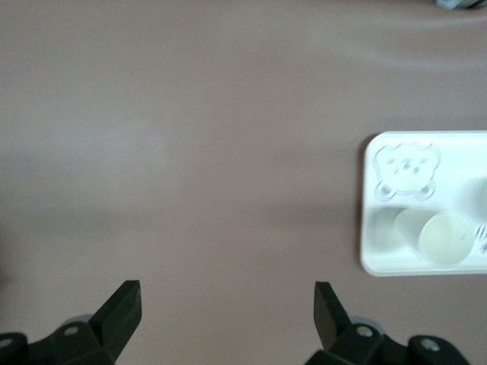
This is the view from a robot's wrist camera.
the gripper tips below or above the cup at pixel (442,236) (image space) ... below
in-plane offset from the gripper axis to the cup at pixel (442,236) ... 10.9 inches to the right; 1.0 inches down
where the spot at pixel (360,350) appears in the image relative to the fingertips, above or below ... below
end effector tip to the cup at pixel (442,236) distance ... 14.2 inches
